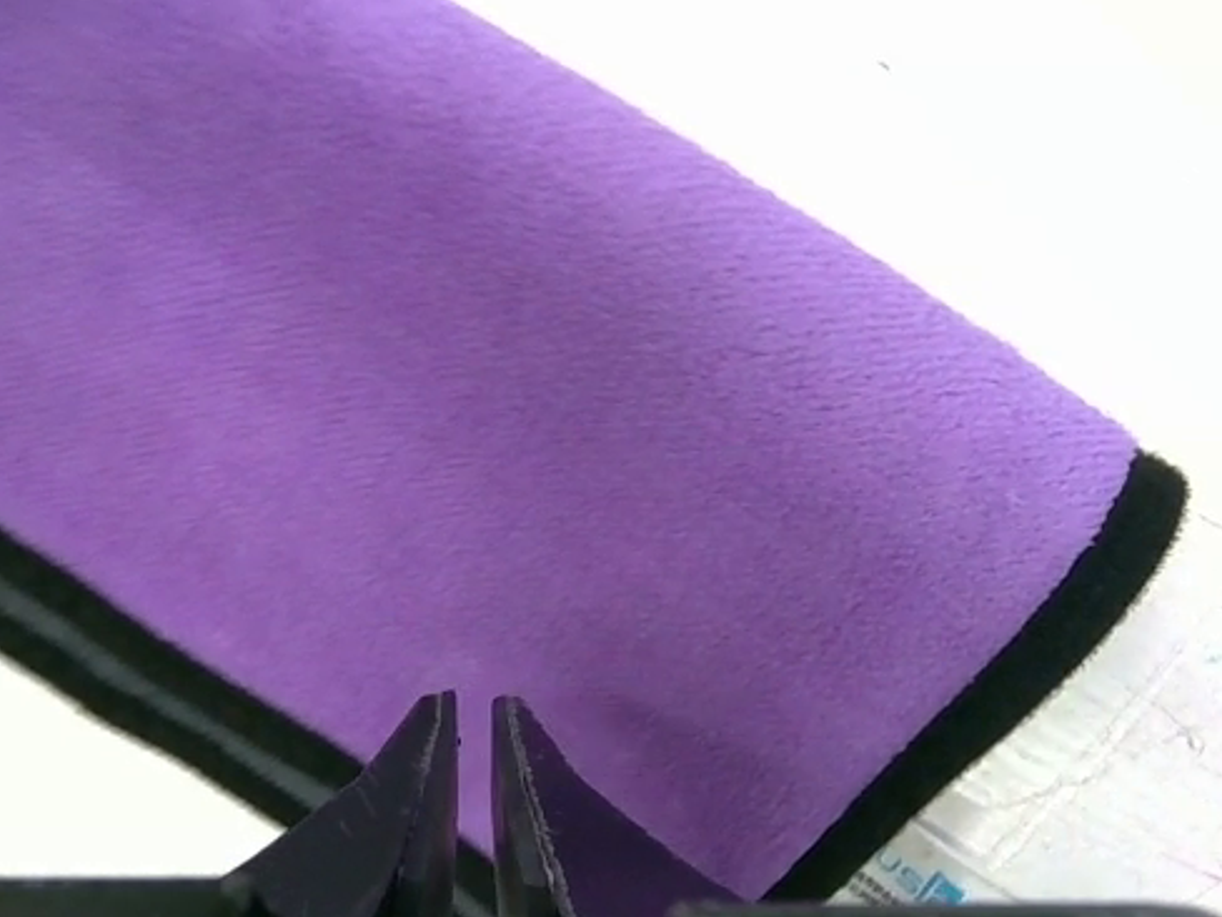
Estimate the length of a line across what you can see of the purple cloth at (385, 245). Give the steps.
Real size ≈ 12.5 cm
Endpoints: (155, 627), (510, 39)
Size in the image = sqrt((510 - 155)^2 + (627 - 39)^2) = 687 px
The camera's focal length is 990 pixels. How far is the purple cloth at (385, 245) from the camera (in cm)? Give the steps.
Depth = focal length * real size / size in the image = 990 * 12.5 / 687 = 18.0 cm
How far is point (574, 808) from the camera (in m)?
0.098
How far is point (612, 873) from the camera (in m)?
0.081
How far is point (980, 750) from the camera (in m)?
0.160
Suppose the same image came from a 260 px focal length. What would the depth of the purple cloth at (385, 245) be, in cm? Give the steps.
Depth = focal length * real size / size in the image = 260 * 12.5 / 687 = 4.7 cm
